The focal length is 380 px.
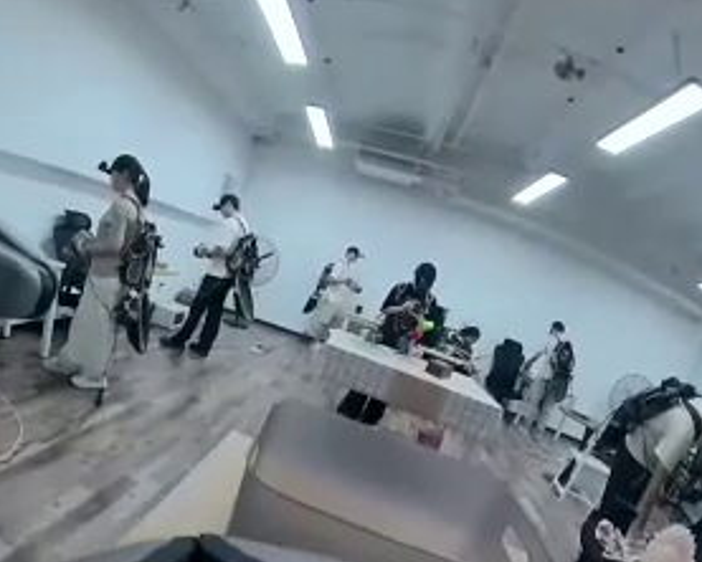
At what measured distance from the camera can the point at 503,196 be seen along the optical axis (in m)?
5.65

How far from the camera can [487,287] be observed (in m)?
5.86

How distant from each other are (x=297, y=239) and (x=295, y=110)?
1836mm

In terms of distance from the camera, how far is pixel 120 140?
3016 mm

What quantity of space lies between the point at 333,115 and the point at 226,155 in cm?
151.7

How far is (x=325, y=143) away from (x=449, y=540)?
15.989ft

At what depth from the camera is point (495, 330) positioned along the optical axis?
5867mm

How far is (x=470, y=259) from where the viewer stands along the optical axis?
5.87 m

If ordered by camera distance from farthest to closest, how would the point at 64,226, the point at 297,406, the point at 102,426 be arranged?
the point at 64,226, the point at 102,426, the point at 297,406

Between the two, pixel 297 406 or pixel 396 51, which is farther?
pixel 396 51

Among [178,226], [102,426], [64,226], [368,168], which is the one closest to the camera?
[102,426]

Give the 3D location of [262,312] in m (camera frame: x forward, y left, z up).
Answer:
(5.847, 1.337, -0.473)

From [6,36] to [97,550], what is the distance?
2996mm

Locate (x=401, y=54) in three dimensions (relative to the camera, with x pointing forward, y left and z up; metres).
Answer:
(3.562, -0.569, 2.076)

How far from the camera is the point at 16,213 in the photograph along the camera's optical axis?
2.10 m

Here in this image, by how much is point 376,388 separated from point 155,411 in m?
1.42

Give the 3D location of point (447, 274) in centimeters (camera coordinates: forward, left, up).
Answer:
(586.6, -138.7, 10.3)

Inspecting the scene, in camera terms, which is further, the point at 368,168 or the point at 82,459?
the point at 368,168

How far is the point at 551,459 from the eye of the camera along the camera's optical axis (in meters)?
4.51

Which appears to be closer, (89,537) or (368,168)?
(89,537)

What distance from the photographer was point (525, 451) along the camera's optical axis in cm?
443.3

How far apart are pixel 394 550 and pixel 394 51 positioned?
13.193 feet

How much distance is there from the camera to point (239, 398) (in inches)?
112.77
